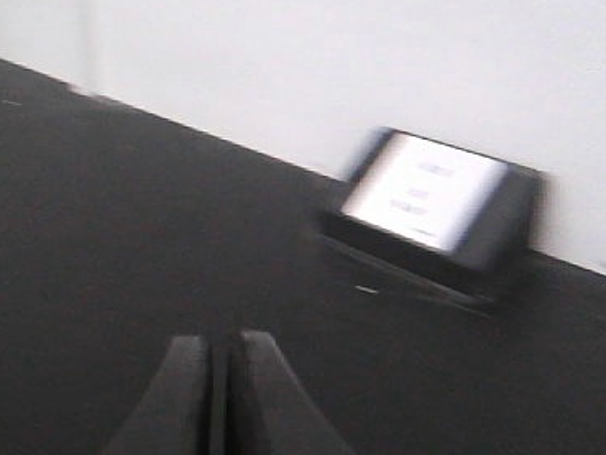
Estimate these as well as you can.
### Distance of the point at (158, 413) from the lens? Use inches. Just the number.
3.8

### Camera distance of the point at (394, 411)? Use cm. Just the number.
49.0

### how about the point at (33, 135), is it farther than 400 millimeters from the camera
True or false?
True.

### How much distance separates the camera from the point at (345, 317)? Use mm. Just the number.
569

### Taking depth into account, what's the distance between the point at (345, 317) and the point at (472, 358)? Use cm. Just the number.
8.7

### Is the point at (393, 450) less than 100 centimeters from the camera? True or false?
True.

